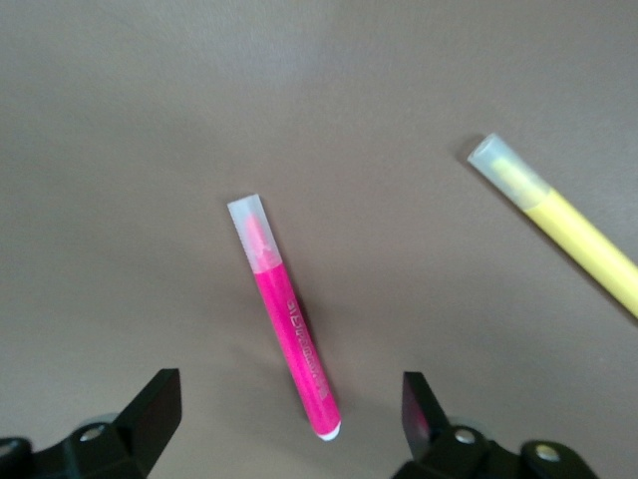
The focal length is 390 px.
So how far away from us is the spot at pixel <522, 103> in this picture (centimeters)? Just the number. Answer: 17.0
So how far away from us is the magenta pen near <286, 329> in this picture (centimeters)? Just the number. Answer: 18.5
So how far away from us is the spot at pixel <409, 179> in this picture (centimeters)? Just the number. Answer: 18.0
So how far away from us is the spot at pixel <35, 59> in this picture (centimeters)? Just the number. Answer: 17.9
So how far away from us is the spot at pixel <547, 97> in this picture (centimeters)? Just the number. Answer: 16.8
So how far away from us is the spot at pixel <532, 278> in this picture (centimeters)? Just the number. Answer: 18.5
